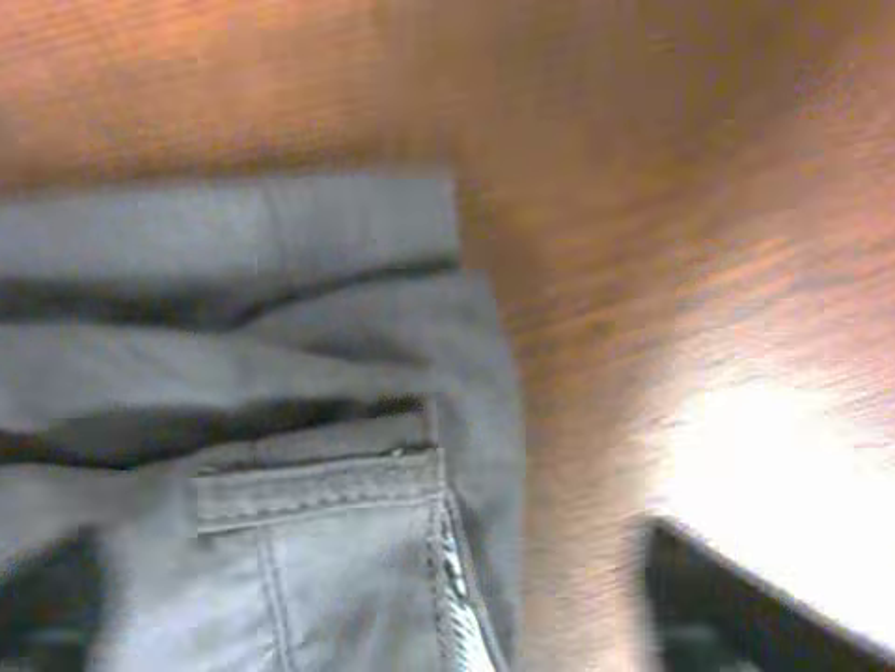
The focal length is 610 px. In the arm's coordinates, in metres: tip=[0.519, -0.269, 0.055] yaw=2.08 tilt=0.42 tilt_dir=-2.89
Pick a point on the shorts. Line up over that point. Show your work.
Shorts: at (284, 465)
Where the gripper would land: (353, 473)
Gap right in the image ≈ -0.016 m
Gap up in the image ≈ 0.002 m
Image right, in the arm's axes = (cos(yaw), sin(yaw)) = (cos(2.08), sin(2.08)) = (-0.487, 0.873)
Image up, in the arm's axes = (-sin(yaw), cos(yaw)) = (-0.873, -0.487)
Move = gap right * image right + gap up * image up = -0.016 * (-0.487, 0.873) + 0.002 * (-0.873, -0.487) = (0.006, -0.015) m
Target = tip + move = (0.519, -0.269) + (0.006, -0.015) = (0.525, -0.284) m
Length of the move = sqrt(0.006^2 + (-0.015)^2) = 0.016 m
Lined up before moving (within 0.02 m)? 0.016 < 0.02, so yes
